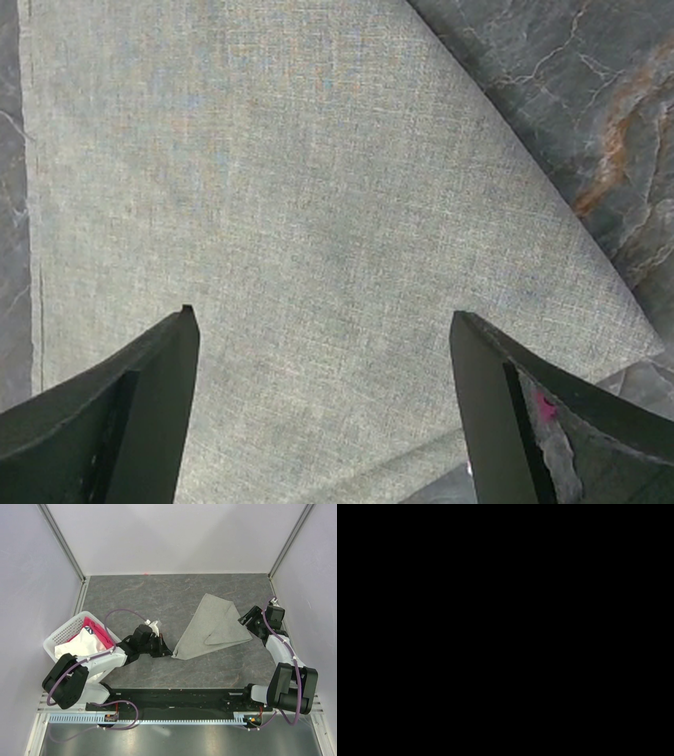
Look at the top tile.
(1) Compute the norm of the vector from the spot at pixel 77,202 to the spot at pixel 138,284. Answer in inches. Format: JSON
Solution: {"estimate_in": 2.3}
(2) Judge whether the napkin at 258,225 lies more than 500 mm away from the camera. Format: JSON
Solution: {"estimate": false}
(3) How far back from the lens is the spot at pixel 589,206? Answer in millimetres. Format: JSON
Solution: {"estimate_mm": 205}
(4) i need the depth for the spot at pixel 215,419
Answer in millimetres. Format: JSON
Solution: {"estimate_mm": 296}
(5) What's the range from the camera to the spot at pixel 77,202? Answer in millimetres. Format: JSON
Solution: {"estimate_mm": 328}
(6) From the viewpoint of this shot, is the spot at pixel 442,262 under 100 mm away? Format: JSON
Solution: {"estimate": false}
